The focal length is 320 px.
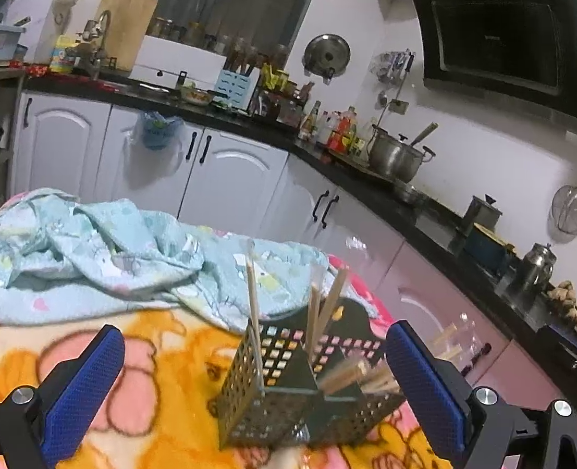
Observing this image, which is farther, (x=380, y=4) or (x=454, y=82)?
(x=380, y=4)

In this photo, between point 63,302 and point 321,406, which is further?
point 63,302

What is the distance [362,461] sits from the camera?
0.308 m

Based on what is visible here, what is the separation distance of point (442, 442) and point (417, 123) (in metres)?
1.740

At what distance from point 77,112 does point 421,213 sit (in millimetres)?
1363

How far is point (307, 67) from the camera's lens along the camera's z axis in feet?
6.007

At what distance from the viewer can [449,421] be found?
0.067 meters

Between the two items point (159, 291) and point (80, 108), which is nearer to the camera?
point (159, 291)

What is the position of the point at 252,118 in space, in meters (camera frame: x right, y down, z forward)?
(-0.192, -0.659, 1.724)

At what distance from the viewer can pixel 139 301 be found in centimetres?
39.0

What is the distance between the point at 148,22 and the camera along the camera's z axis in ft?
4.504

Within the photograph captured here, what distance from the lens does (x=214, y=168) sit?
1.383m

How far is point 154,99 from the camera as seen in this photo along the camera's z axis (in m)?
1.182

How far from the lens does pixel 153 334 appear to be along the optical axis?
36.4 centimetres

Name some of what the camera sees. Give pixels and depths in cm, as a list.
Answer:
- crumpled light blue cloth (84, 254): 37.9 cm
- perforated metal utensil caddy (293, 395): 24.5 cm

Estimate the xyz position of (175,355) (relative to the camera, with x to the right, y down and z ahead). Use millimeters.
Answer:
(-134, 147, 352)

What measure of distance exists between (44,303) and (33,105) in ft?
3.809

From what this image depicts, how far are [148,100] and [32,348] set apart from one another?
1.154 meters
